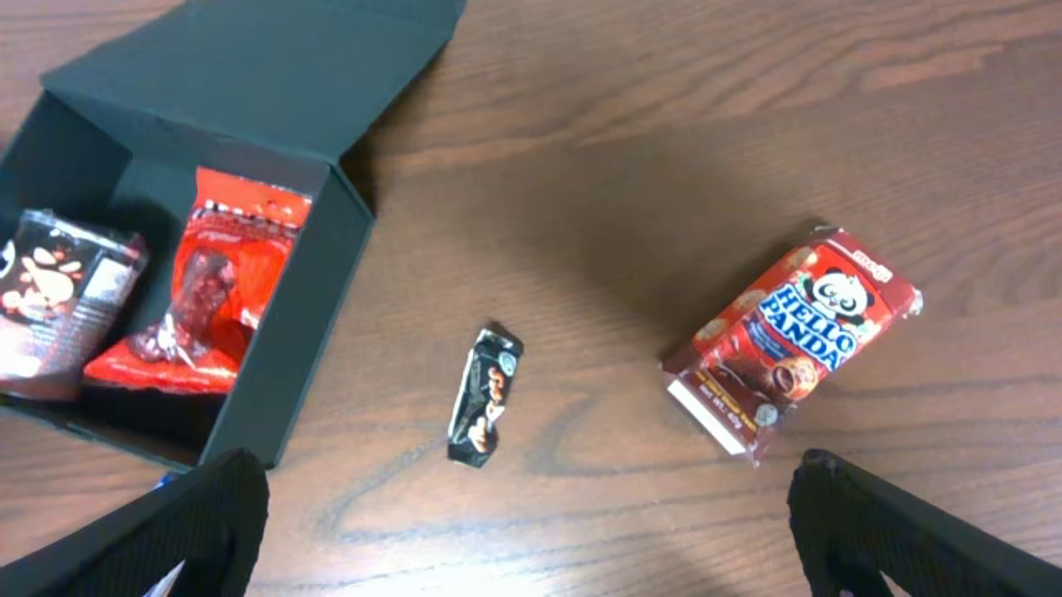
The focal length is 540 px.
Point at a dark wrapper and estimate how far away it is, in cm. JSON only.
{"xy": [495, 354], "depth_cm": 33.7}
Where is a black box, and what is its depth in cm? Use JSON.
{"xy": [241, 90], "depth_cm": 33.0}
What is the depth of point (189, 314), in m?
0.316
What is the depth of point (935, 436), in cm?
33.7
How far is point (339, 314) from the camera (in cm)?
36.6
